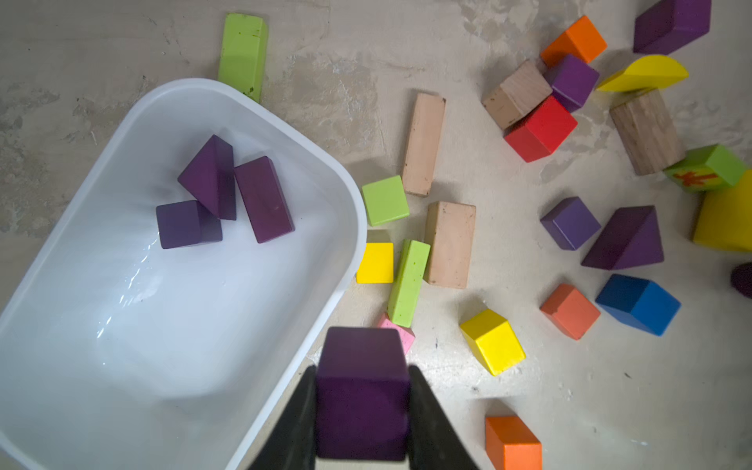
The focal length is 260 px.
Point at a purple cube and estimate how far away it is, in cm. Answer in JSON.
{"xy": [361, 377], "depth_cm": 7.5}
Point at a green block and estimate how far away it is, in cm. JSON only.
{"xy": [246, 31], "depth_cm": 20.3}
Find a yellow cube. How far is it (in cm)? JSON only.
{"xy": [487, 330], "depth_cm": 19.6}
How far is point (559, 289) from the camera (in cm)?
22.0
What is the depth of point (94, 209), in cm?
16.1
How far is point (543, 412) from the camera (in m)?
0.222
